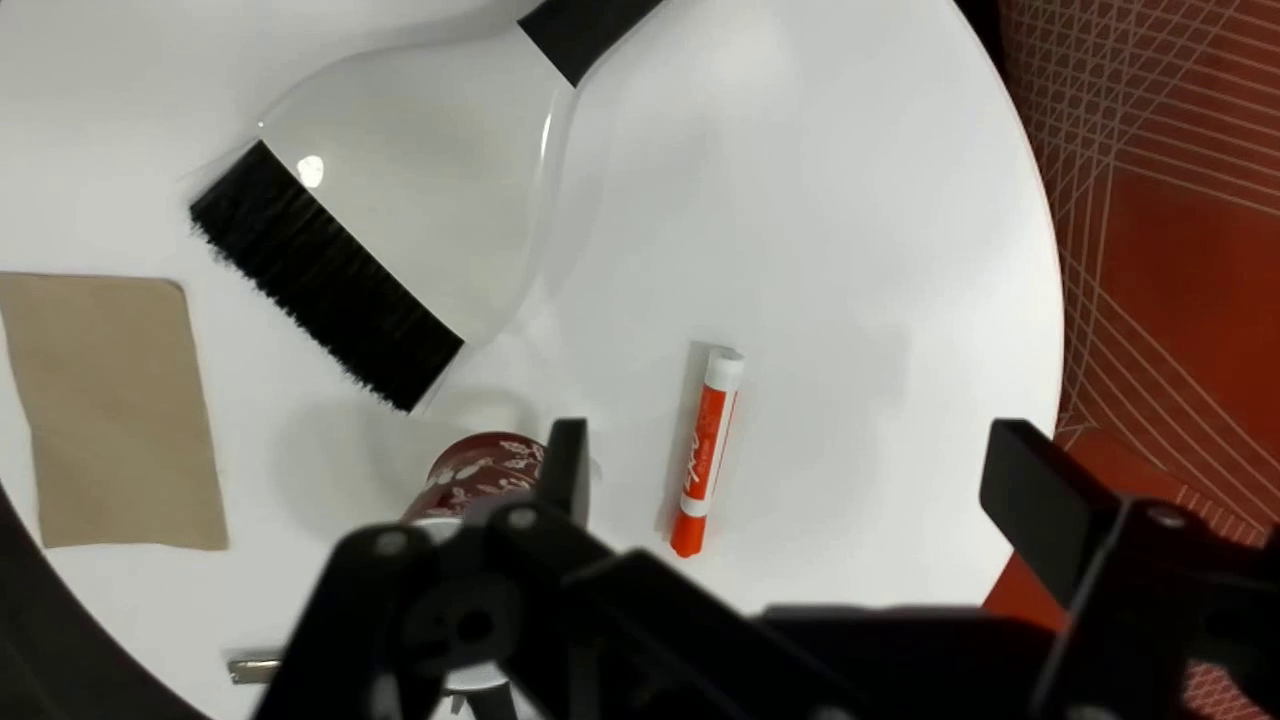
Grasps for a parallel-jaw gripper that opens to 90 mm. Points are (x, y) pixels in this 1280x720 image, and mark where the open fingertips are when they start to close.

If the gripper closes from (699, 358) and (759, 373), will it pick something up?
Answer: No

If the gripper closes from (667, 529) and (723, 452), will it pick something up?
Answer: No

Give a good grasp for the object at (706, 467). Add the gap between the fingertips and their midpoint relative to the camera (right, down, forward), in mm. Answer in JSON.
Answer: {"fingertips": [[670, 447], [738, 459]], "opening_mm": 38, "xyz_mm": [32, 50, 399]}

